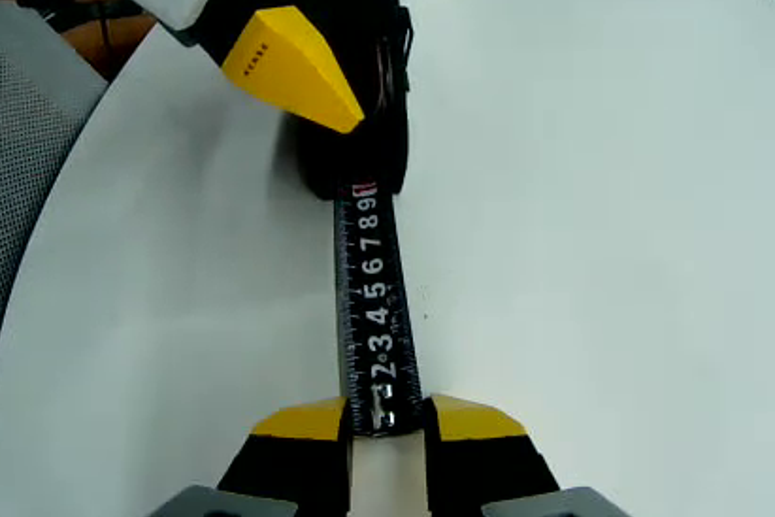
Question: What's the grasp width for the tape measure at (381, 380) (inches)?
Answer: About 1 in.

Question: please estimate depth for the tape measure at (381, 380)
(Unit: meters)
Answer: The depth is 0.12 m.

